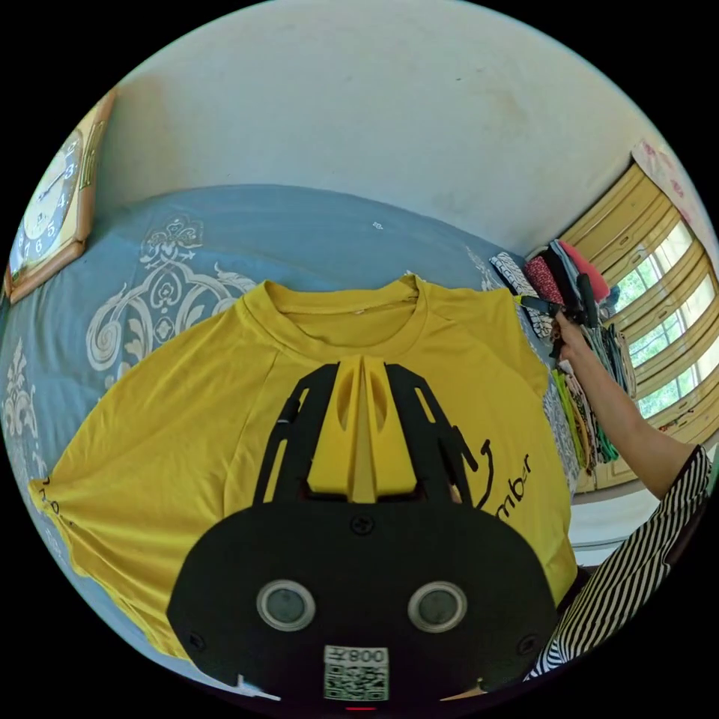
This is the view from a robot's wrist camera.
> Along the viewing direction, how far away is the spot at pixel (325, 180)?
It's about 21.0 in away.
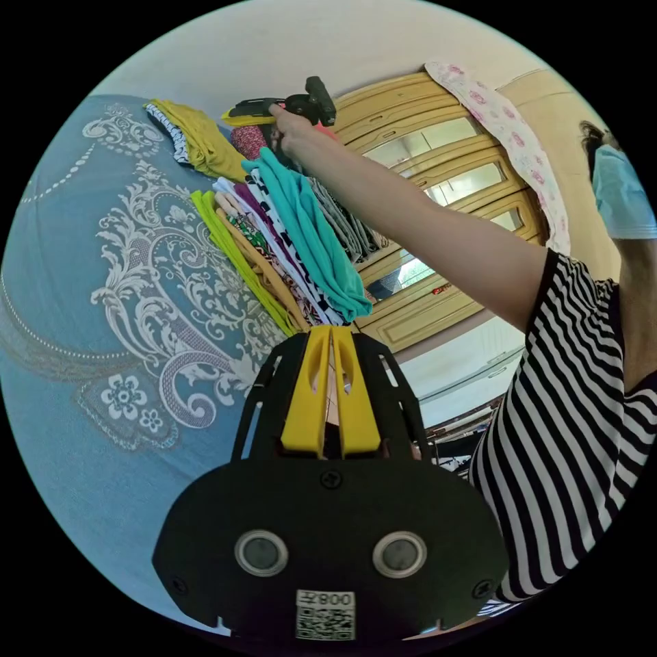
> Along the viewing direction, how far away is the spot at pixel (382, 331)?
It's about 75.6 in away.
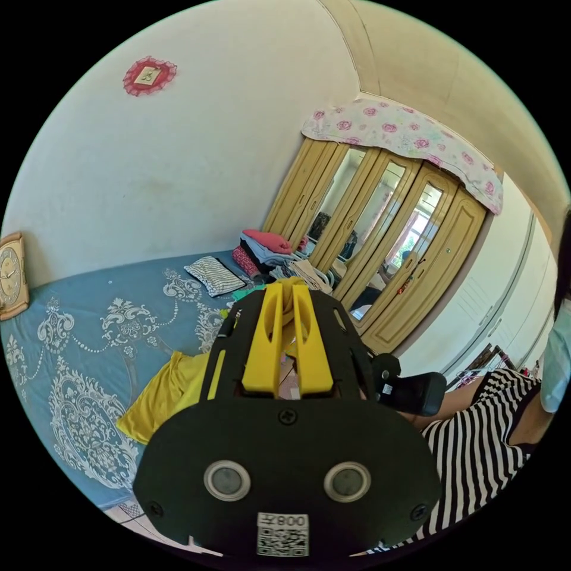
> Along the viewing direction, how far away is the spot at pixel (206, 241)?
It's about 57.8 in away.
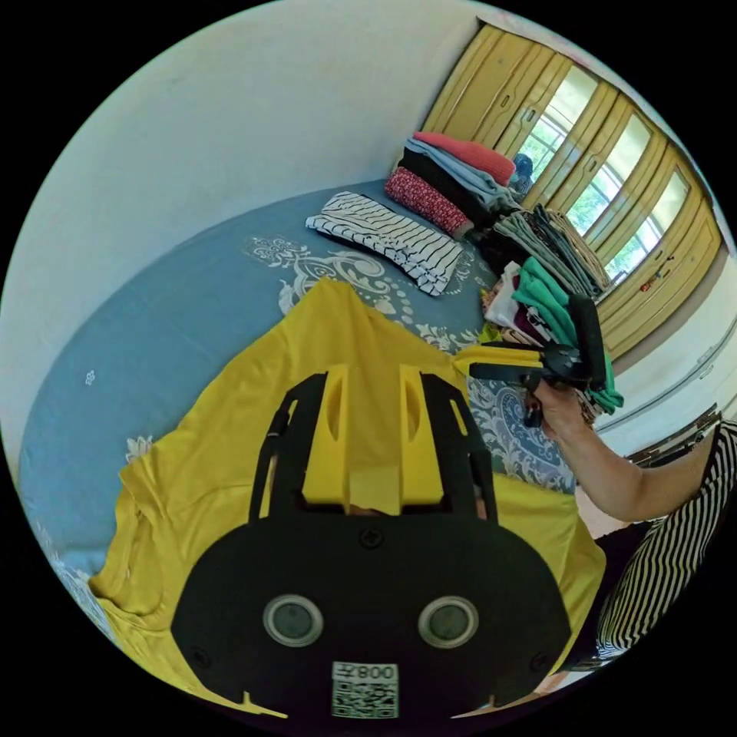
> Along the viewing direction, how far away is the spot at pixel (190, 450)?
It's about 8.5 in away.
